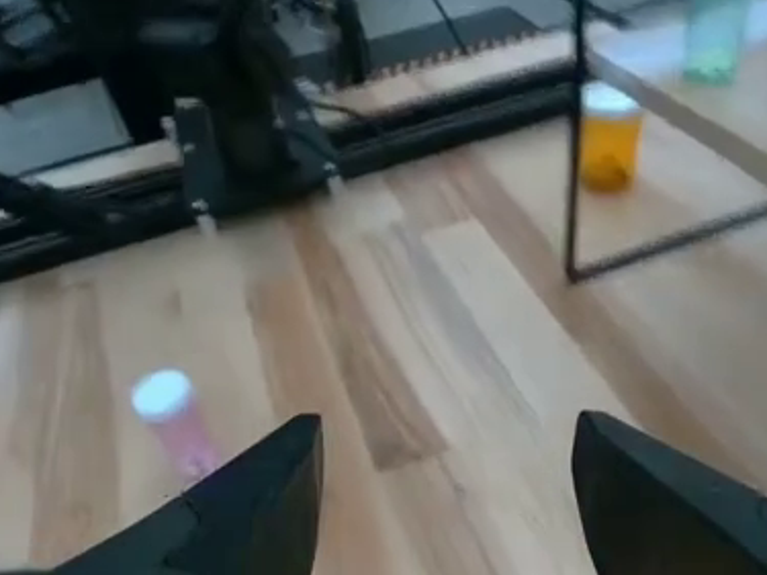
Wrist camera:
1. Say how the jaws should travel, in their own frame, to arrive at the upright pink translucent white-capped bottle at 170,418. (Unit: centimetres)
It's 11.2 centimetres left, 9.1 centimetres down and 17.6 centimetres forward.
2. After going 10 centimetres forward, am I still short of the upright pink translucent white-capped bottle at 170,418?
Yes.
